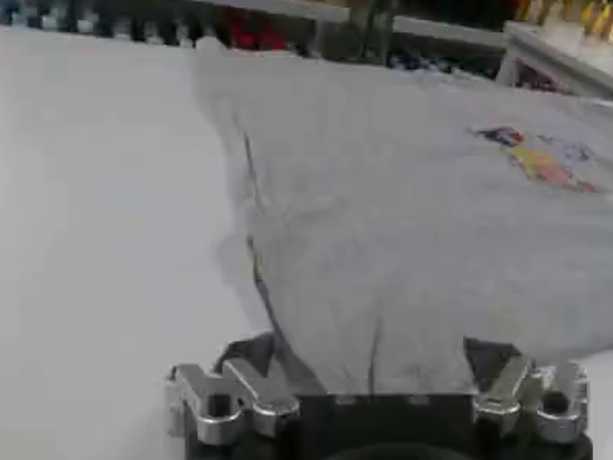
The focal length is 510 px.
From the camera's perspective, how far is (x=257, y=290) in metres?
0.260

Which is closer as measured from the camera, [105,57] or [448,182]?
[448,182]

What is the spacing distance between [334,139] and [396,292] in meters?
0.191

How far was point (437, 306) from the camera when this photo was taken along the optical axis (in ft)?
0.899

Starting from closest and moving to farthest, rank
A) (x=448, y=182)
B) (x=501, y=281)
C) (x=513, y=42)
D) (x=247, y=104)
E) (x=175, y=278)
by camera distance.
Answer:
(x=175, y=278), (x=501, y=281), (x=448, y=182), (x=247, y=104), (x=513, y=42)

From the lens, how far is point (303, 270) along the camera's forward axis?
279 millimetres

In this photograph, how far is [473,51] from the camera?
1660mm

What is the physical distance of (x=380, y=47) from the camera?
4.170 feet

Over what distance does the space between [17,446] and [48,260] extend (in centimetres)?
10.0

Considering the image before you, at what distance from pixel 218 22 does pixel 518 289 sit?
52.46 inches

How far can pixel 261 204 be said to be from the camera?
0.329 meters

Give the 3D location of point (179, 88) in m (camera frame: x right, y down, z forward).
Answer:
(-0.113, -0.127, 0.463)

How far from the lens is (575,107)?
67.2cm

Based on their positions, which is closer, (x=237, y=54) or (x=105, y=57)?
(x=105, y=57)

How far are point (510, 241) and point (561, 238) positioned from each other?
47 mm

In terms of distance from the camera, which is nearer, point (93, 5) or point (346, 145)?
point (346, 145)

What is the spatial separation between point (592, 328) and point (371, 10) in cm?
112.5

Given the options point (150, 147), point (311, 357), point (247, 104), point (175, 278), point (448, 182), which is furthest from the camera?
point (247, 104)

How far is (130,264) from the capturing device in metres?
0.261

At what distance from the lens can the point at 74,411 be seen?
19.0 centimetres

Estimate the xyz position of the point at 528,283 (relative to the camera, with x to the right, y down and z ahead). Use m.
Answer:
(0.138, 0.033, 0.307)

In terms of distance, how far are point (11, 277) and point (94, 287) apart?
36 mm

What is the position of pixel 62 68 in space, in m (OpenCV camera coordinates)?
(-0.211, -0.140, 0.454)
